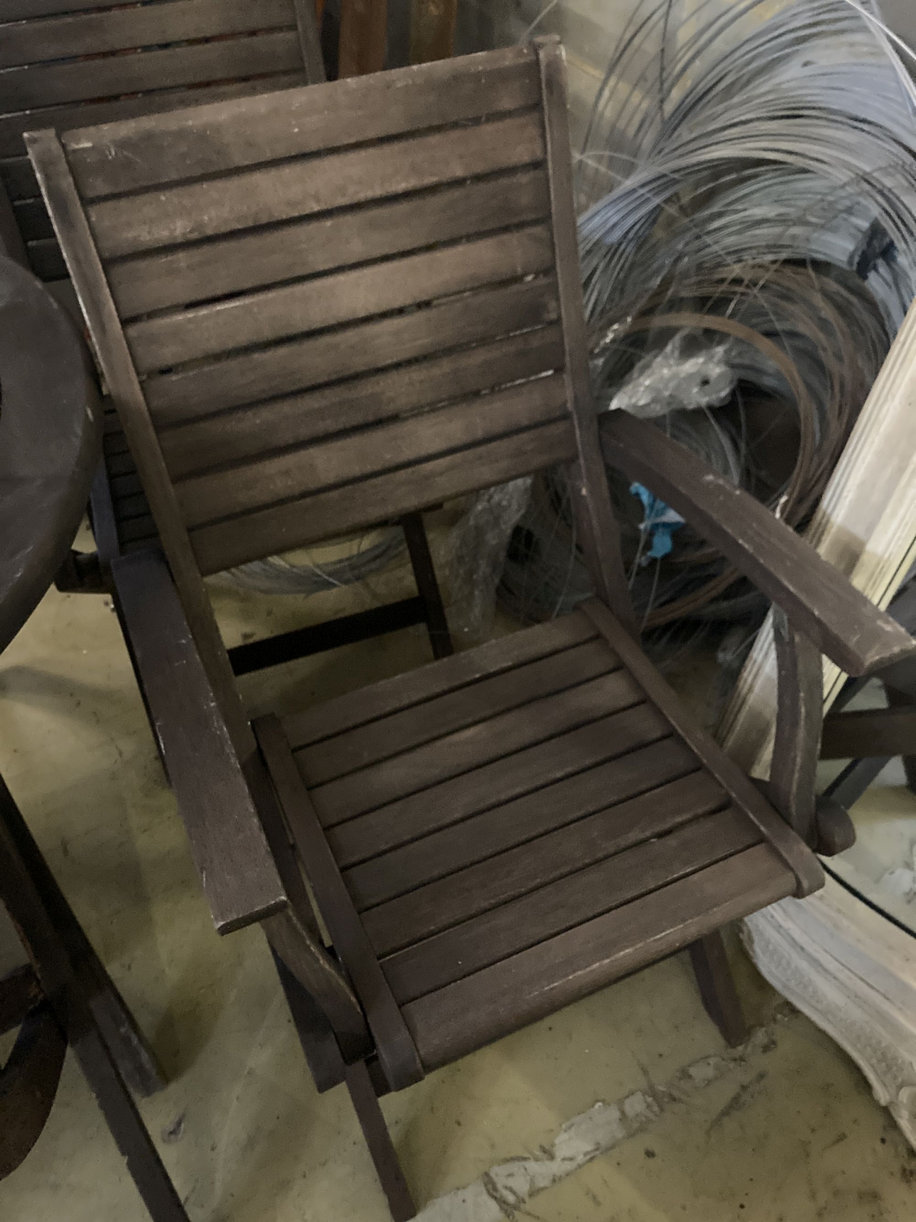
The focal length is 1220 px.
1. Say the depth of the chair backrest @ (330, 298). Measure in cm. No need to be exact.
About 115 cm
2. What's the distance from my viewpoint to the chair seat in cm? No need to be exact.
About 115 cm
3. How much more distant than the wooden armrest @ (196, 746) is the horizontal wooden slat @ (299, 121) in cm? No need to be exact.
About 16 cm
4. How far is the surface at (536, 943) from where the picture was taken in cm? No need to be exact.
About 107 cm
5. What distance separates the surface at (896, 134) from the camera in cm? No need to be exact.
About 122 cm
6. Distance of the chair backrest @ (330, 298) relative to the horizontal wooden slat @ (299, 121) in cm? No need to be exact.
About 16 cm
